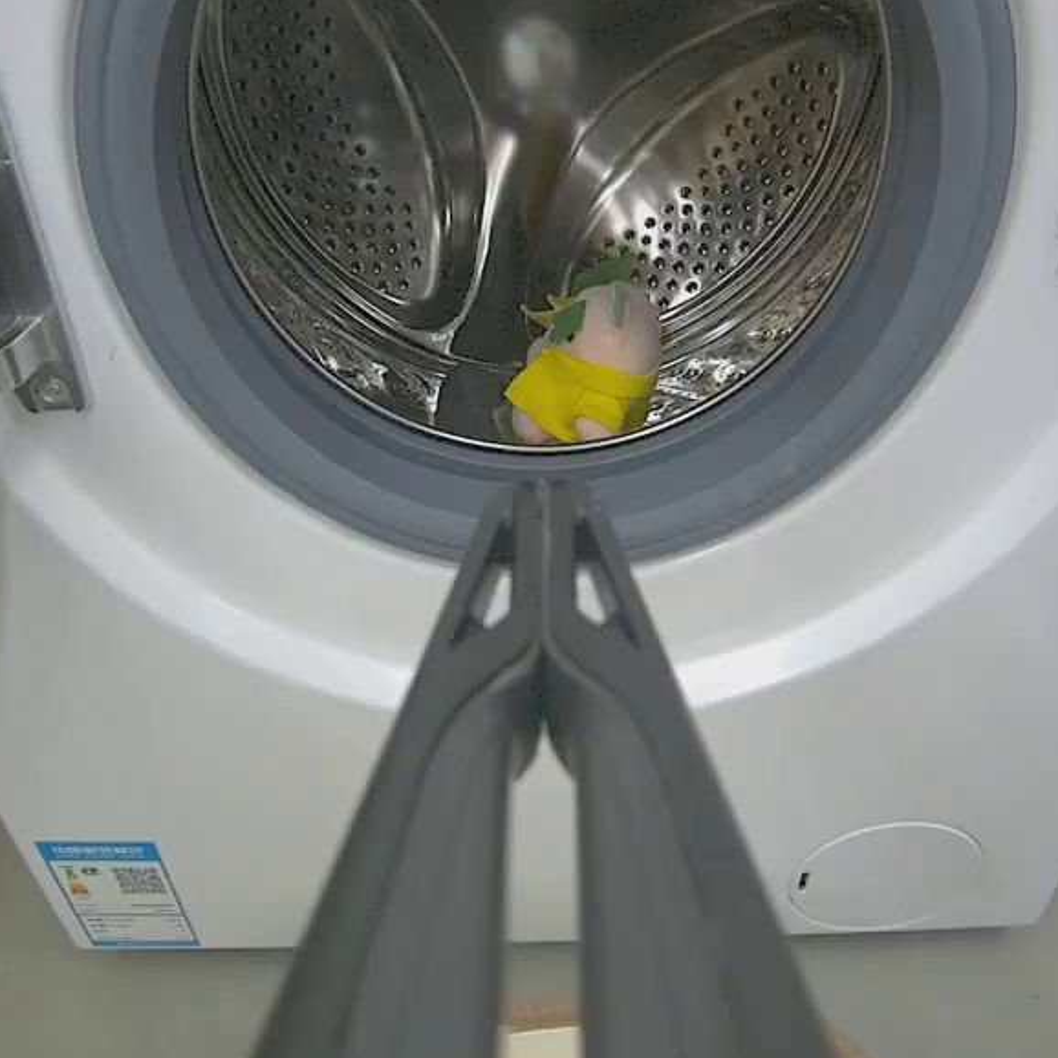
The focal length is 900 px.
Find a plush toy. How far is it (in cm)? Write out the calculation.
Location: (592, 365)
Opposite edges: (529, 351), (659, 351)
Apparent size = 659 - 529 = 130 px
Actual size: about 8.1 cm
Distance from the camera = focal length * actual size / apparent size = 900 * 8.1 / 130 = 56.1 cm
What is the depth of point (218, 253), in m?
0.41
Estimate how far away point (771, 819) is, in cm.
49.1
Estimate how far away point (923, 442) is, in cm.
39.0
